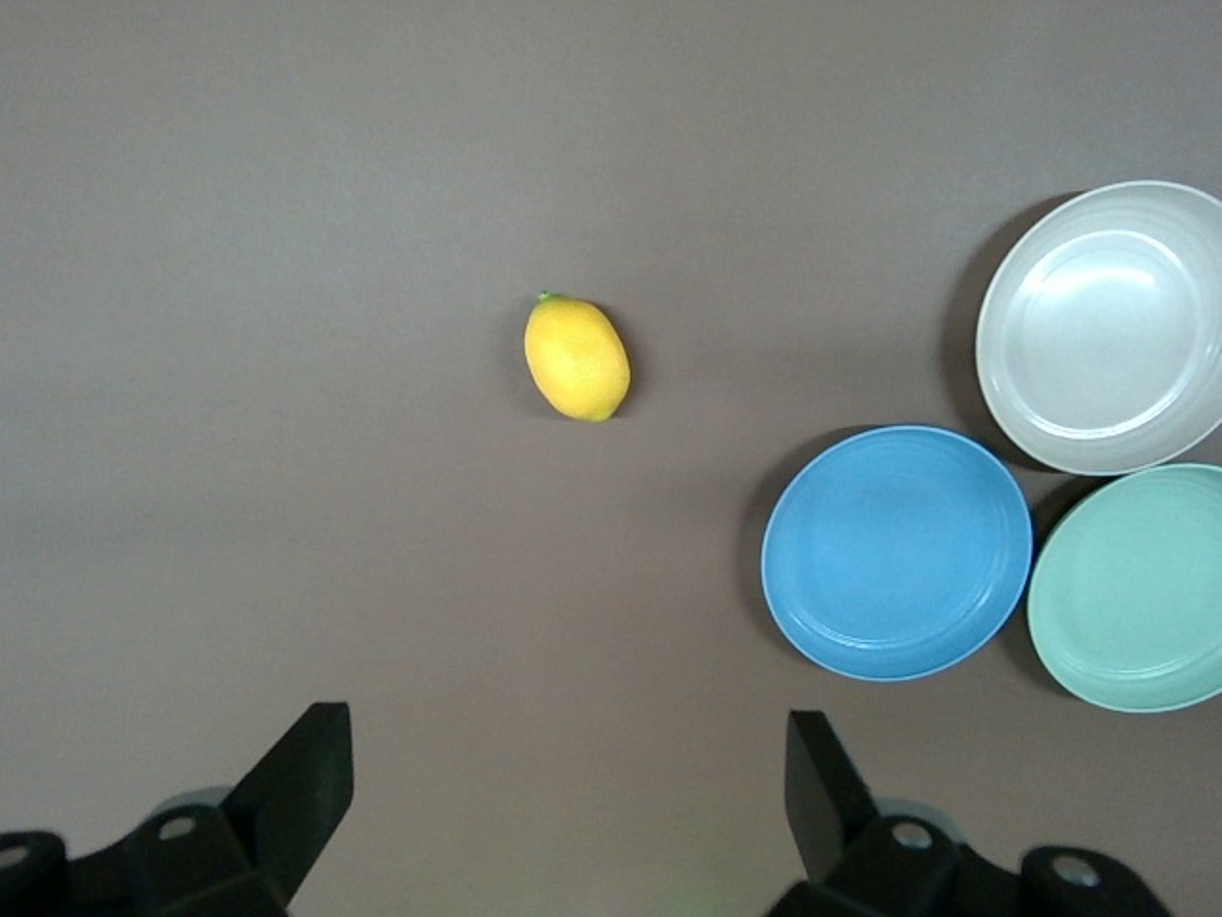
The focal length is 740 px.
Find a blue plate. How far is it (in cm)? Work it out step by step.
Position in the image: (896, 551)
Edge pixels: (762, 554), (1032, 554)
Size in the image = 1032 - 762 = 270 px
True size: about 19.4 cm
Depth = focal length * true size / size in the image = 740 * 19.4 / 270 = 53.2 cm
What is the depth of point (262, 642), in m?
0.584
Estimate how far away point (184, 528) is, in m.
0.563
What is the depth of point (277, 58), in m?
0.489
